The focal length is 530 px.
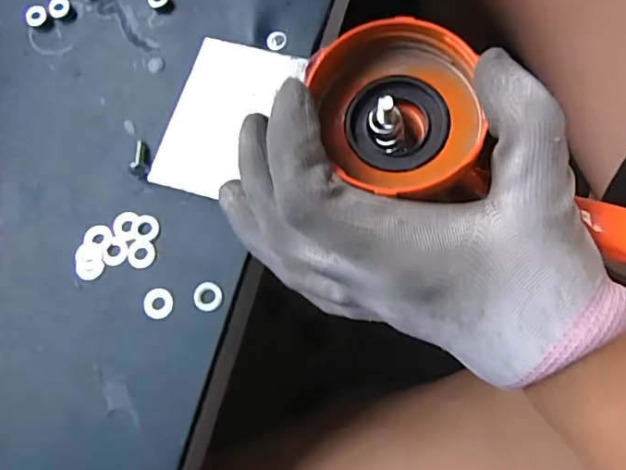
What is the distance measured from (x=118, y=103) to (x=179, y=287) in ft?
0.312

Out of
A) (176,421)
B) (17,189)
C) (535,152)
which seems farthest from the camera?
(17,189)

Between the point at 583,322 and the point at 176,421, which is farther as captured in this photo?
the point at 176,421

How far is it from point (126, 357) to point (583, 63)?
346mm

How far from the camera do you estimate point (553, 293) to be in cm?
16.6

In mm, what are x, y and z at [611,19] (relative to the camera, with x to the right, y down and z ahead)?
(201, -145, 338)

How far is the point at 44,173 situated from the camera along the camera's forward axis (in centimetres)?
25.8

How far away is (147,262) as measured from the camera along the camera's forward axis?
242 millimetres

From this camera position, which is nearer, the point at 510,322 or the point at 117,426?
the point at 510,322

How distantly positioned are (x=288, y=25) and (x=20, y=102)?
134 millimetres

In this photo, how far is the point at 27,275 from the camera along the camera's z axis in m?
0.248

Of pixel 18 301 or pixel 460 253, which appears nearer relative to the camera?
pixel 460 253

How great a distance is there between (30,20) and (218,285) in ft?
0.544

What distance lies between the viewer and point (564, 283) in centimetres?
16.6

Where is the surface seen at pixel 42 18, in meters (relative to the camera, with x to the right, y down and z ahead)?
(-0.132, -0.107, 0.274)

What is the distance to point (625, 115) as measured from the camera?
0.354 m

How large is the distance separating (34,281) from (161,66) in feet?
0.374

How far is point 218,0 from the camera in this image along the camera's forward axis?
0.880 feet

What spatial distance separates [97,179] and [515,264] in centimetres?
18.7

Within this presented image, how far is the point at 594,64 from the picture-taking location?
1.165 ft

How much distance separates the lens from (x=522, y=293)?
166 millimetres

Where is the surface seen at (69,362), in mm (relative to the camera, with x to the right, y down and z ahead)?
(-101, 53, 237)

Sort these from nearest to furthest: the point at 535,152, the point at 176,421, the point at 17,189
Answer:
the point at 535,152, the point at 176,421, the point at 17,189
